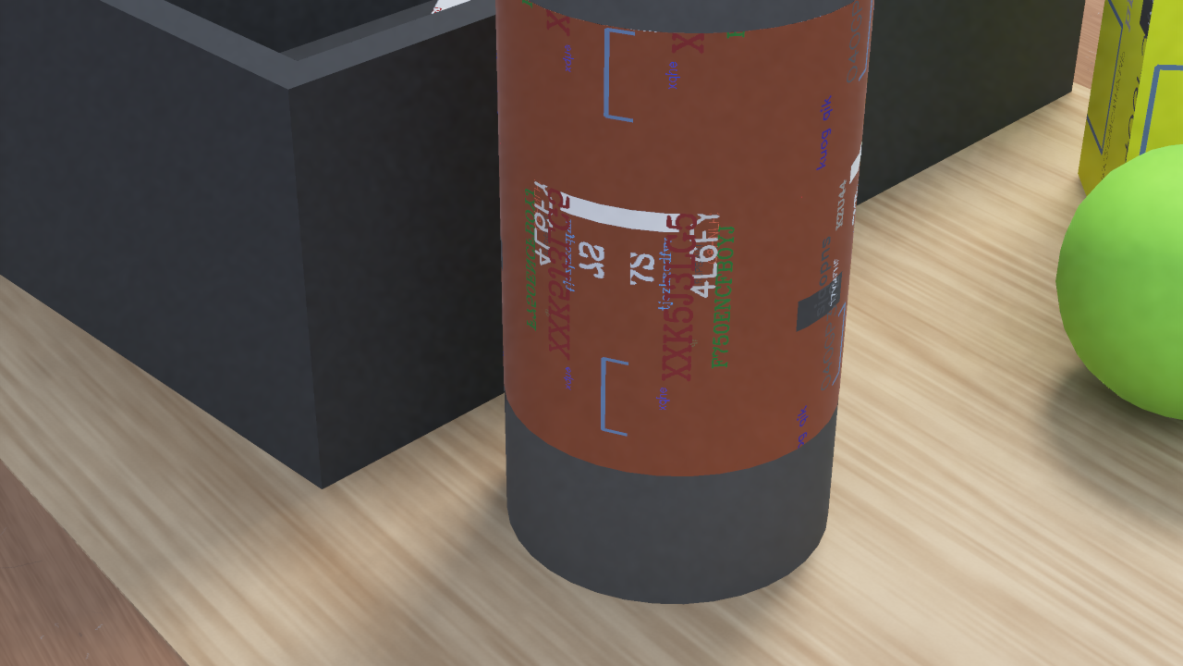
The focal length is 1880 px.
Camera distance of point <401, 458>?
53.2 cm
how far between point <778, 463> and point <401, 458>
12.1 cm
Give me the range from the camera to point <144, 590>.
48.2 cm
Find the depth of point <54, 290>.
59.5 cm
depth from camera for point <189, 617>
47.3 cm
